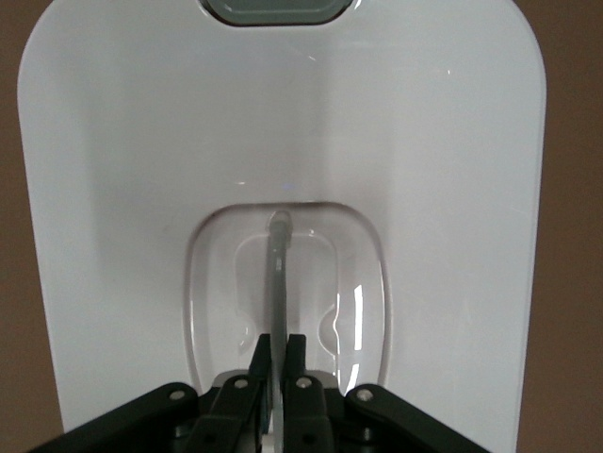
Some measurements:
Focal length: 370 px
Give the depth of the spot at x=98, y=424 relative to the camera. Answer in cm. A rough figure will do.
10 cm
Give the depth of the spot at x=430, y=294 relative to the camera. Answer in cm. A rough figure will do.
17 cm
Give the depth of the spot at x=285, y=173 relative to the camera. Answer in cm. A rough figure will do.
16 cm
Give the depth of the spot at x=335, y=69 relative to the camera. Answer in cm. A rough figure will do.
15 cm
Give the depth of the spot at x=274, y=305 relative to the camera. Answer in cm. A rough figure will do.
16 cm
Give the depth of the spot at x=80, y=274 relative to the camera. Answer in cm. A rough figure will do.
17 cm
